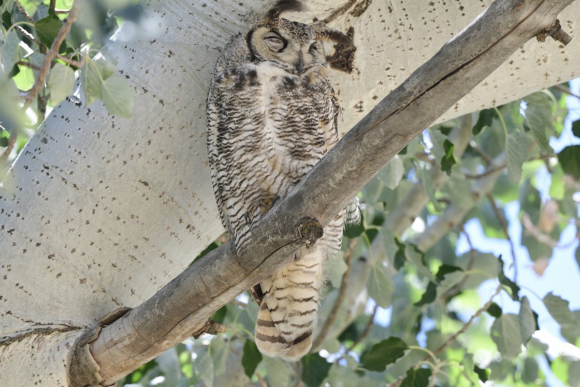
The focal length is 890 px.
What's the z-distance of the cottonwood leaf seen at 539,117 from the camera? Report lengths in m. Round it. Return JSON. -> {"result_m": 1.3}
